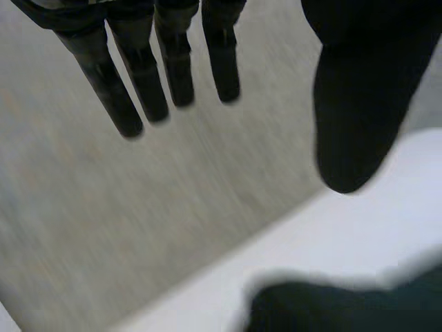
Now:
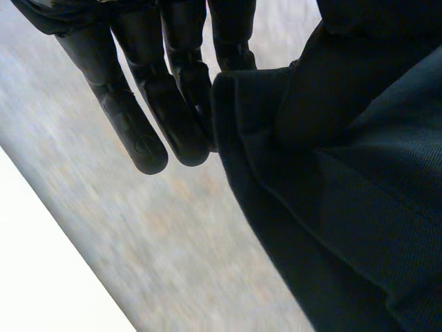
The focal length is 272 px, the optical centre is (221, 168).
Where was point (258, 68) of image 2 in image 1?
hidden
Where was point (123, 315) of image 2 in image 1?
out of view
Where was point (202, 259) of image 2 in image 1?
[73, 219]
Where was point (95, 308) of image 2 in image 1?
out of view
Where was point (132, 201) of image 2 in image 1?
[6, 152]
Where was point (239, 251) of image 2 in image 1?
[111, 216]
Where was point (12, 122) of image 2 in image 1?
out of view
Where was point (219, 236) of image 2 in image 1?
[95, 200]
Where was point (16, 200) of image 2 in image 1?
out of view
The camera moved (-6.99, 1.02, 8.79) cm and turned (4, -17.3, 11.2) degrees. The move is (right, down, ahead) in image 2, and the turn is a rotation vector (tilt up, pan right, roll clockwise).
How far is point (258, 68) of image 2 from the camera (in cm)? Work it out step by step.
Match in image 1: hidden, so can't triangulate
Estimated depth ≈ 62.3 cm
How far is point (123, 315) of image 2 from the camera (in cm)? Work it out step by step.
Match in image 1: out of view, so can't triangulate
Estimated depth ≈ 58.1 cm
